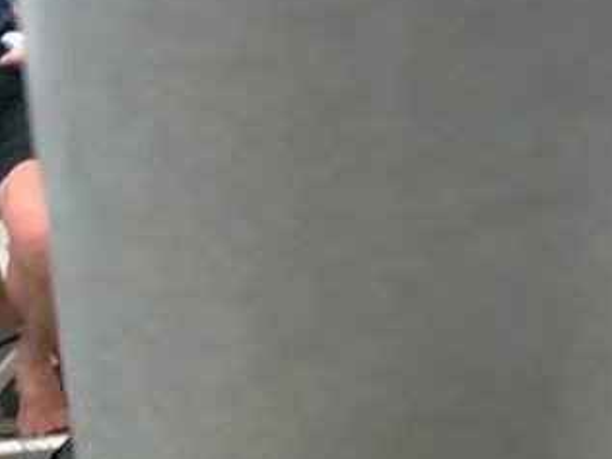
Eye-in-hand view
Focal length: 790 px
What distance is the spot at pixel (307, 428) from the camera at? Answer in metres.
0.048
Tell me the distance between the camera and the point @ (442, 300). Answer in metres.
0.046
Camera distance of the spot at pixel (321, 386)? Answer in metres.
0.048
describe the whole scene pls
Most of the view is blocked by a smooth, out-of-focus grey surface with no clear markings. Along the left edge there's a narrow strip showing part of a person in dark clothing, with a bare leg and foot. Near the foot there are some pale and dark shapes that are too cut off to identify.
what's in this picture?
A blurry, plain grey surface fills most of the frame, with part of a person's bare leg and dark clothing visible at the left edge.
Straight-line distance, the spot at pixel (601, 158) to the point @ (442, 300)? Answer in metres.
0.012
